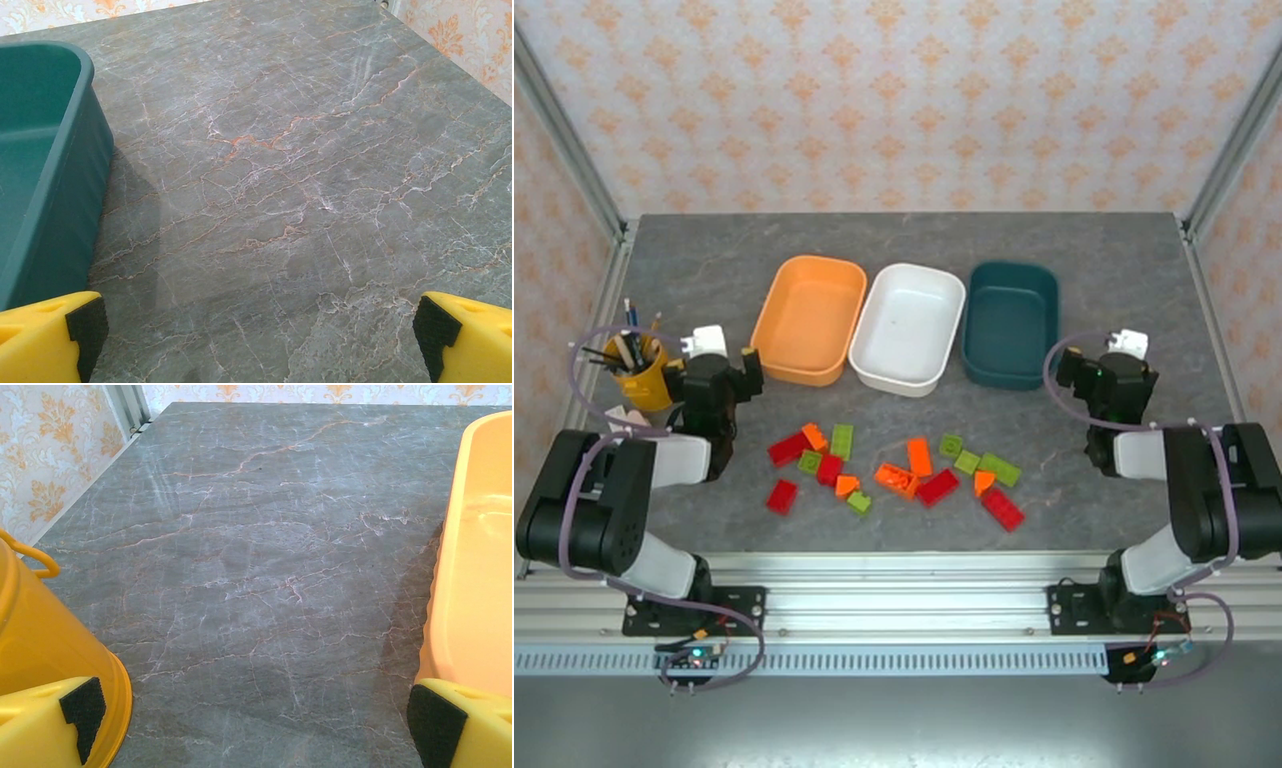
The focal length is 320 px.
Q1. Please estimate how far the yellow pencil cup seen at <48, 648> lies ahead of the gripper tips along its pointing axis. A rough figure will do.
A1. 2cm.

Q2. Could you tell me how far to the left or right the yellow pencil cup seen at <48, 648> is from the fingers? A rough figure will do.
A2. Left 7cm.

